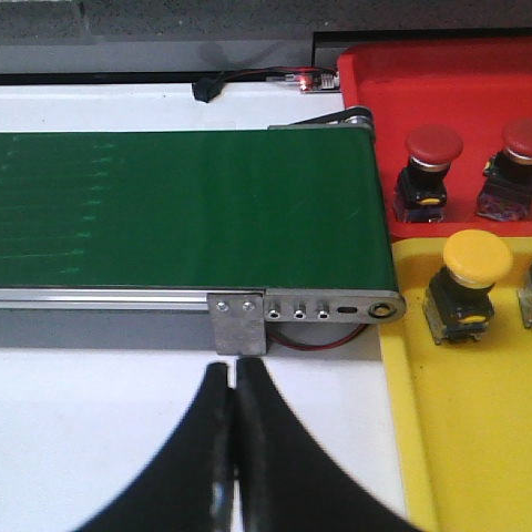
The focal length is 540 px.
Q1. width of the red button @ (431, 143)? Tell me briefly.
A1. The red button @ (431, 143): about 0.037 m.

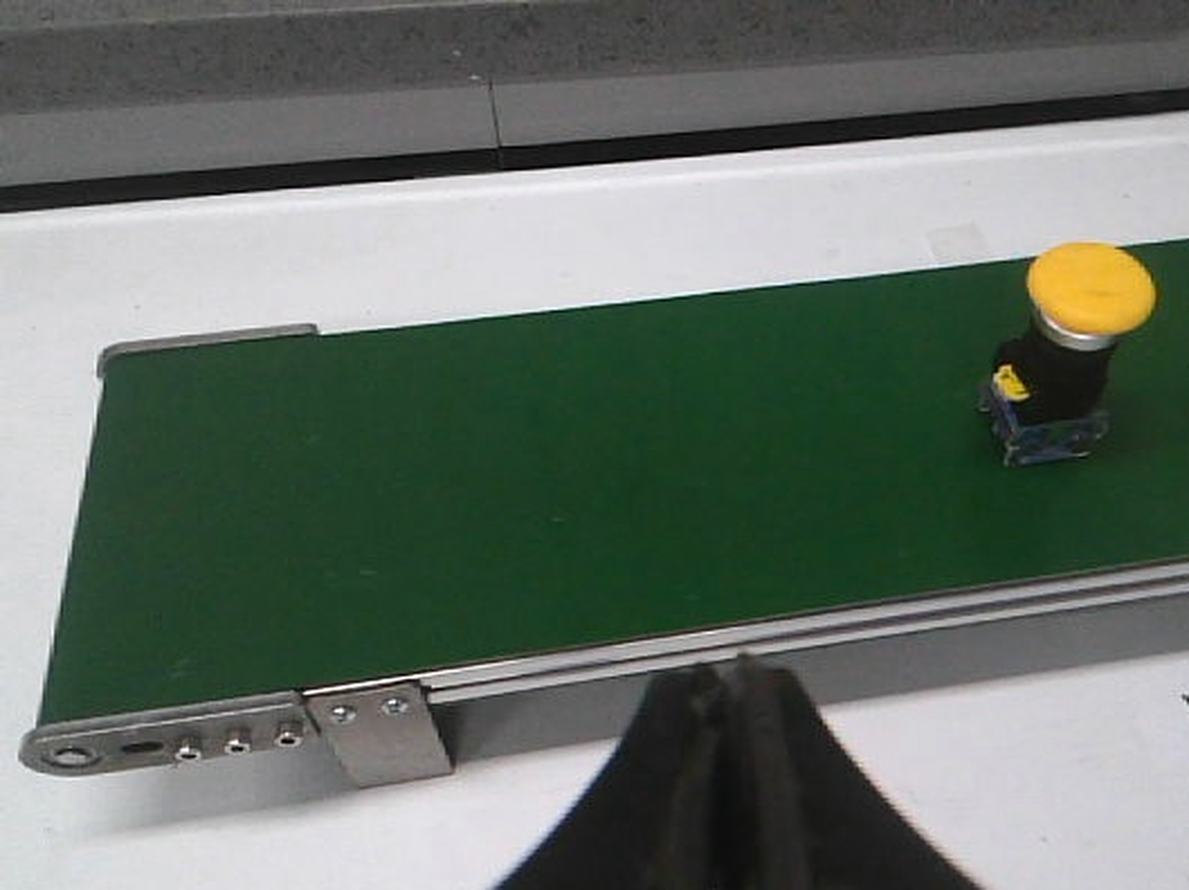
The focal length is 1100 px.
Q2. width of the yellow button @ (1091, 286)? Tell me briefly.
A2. The yellow button @ (1091, 286): about 0.038 m.

